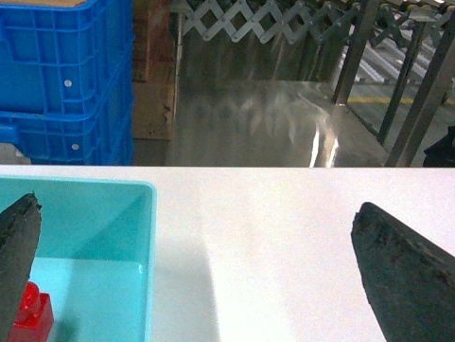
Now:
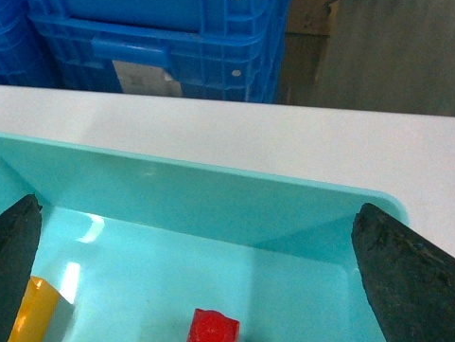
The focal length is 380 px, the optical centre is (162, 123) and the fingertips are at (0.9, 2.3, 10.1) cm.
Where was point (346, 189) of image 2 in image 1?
[122, 182]
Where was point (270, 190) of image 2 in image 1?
[72, 191]
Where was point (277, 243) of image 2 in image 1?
[89, 248]
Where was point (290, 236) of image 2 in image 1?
[97, 238]
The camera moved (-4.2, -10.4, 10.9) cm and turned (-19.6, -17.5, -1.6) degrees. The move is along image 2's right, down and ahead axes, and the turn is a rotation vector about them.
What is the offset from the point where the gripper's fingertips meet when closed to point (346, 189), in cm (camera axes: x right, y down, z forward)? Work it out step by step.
In image 1: (122, 182)
Lens distortion: small
Without the rotation = (122, 182) rotated by (19.6, 17.5, 1.6) degrees = (241, 50)
Disparity in y = 50 - 189 = -139 px
Pixels from centre = 50 - 123 = -73 px
Depth = (focal length * move down - pixels from centre * move ahead) / disparity = (380 * (-10.4) - (-73) * 10.9) / (-139) = (-3952 - (-795.7)) / (-139) = -3156.3 / (-139) = 22.7 cm
Right of the camera = (x - centre x) * depth / focal length = (346 - 162) * 22.7 / 380 = 11.0 cm
Down from the camera = (y - centre y) * depth / focal length = (189 - 123) * 22.7 / 380 = 3.9 cm
Offset = (right, down, depth) - fingertips = (11.0, 3.9, 22.7) - (0.9, 2.3, 10.1) = (10.1, 1.6, 12.6) cm
If I closed now, would that point be between the fingertips? no
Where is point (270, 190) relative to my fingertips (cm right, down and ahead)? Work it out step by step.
In image 1: (72, 191)
Lens distortion: small
Without the rotation = (72, 191) rotated by (19.6, 17.5, 1.6) degrees = (191, 58)
Disparity in y = 58 - 190 = -132 px
Pixels from centre = 58 - 123 = -65 px
Depth = (focal length * move down - pixels from centre * move ahead) / disparity = (380 * (-10.4) - (-65) * 10.9) / (-132) = (-3952 - (-708.5)) / (-132) = -3243.5 / (-132) = 24.6 cm
Right of the camera = (x - centre x) * depth / focal length = (270 - 162) * 24.6 / 380 = 7.0 cm
Down from the camera = (y - centre y) * depth / focal length = (190 - 123) * 24.6 / 380 = 4.3 cm
Offset = (right, down, depth) - fingertips = (7.0, 4.3, 24.6) - (0.9, 2.3, 10.1) = (6.1, 2.0, 14.5) cm
If I closed now, would that point be between the fingertips? no
